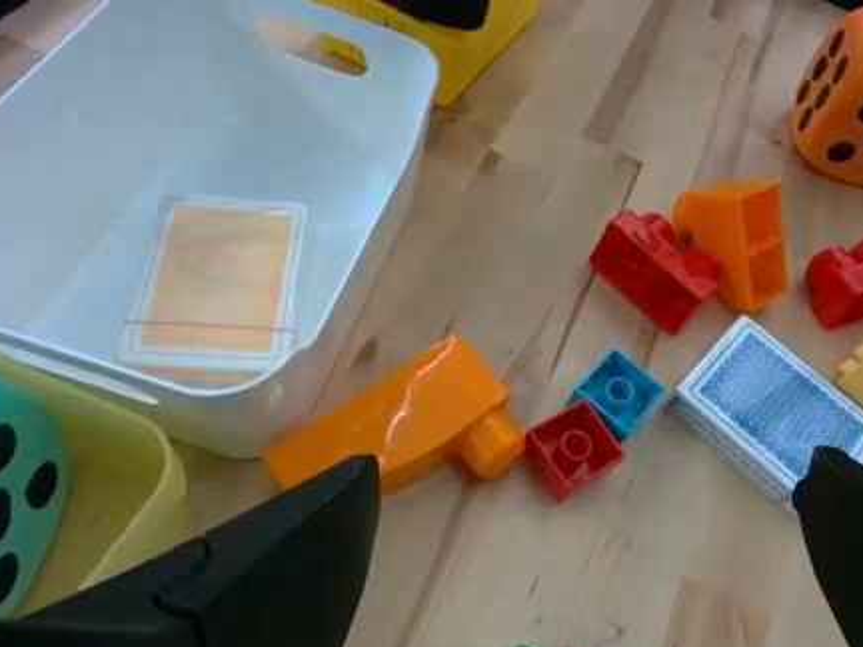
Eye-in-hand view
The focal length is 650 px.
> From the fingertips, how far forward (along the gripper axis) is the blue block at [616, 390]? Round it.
About 18 cm, forward only.
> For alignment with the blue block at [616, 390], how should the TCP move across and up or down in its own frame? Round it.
The alignment correction needed for the blue block at [616, 390] in the tool frame is 3 cm to the right and 6 cm down.
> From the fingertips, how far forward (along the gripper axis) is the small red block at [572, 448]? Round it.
About 16 cm, forward only.
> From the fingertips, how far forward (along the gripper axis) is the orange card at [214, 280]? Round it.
About 18 cm, forward only.
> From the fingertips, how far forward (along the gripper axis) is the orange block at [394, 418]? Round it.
About 14 cm, forward only.
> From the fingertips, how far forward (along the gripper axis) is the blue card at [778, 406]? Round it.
About 19 cm, forward only.
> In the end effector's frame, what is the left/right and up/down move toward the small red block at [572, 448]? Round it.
Shift 1 cm to the right and 8 cm down.
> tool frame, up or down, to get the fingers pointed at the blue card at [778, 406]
In gripper coordinates, the vertical direction toward the blue card at [778, 406] is down.
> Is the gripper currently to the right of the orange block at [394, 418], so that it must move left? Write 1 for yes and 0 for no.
1
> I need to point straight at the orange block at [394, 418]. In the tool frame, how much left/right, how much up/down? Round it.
In the gripper frame, pointing the fingers straight at the orange block at [394, 418] calls for a shift of 7 cm to the left and 5 cm down.
